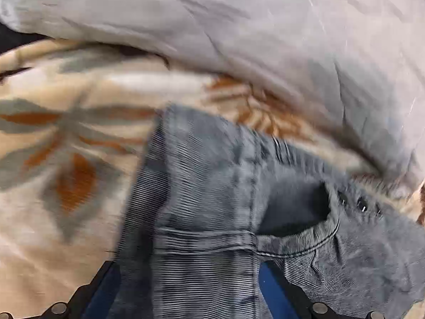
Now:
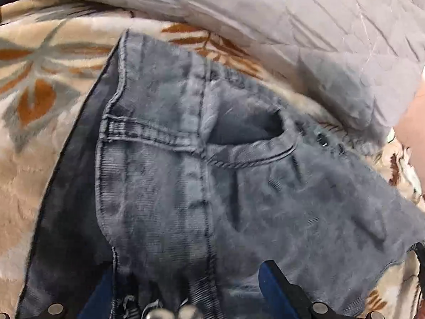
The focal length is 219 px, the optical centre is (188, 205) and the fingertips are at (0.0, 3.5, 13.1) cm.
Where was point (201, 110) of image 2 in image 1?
[253, 200]
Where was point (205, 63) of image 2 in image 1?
[255, 140]
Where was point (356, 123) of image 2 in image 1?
[393, 173]
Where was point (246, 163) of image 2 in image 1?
[293, 254]
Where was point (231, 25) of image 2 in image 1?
[276, 83]
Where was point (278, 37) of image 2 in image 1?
[325, 97]
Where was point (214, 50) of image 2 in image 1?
[257, 106]
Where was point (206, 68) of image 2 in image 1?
[256, 148]
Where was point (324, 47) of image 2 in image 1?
[369, 105]
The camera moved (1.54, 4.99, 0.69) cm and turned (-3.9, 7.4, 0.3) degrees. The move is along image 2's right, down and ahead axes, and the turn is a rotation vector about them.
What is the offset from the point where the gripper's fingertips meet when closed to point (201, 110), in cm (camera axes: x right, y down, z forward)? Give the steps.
In image 1: (253, 200)
Lens distortion: too large to triangulate
Estimated depth ≈ 13.4 cm
Right of the camera ≈ 0.9 cm
Down from the camera ≈ -6.2 cm
Offset = (right, down, depth) − fingertips = (0.9, -6.2, 13.4) − (0.0, 3.5, 13.1) = (0.9, -9.7, 0.3) cm
Between the fingers? no
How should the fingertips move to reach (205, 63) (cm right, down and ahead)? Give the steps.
In image 1: (255, 140)
Lens distortion: too large to triangulate
Estimated depth ≈ 14.1 cm
Right of the camera ≈ 1.3 cm
Down from the camera ≈ -10.8 cm
Offset = (right, down, depth) − fingertips = (1.3, -10.8, 14.1) − (0.0, 3.5, 13.1) = (1.3, -14.3, 1.0) cm
Between the fingers? no
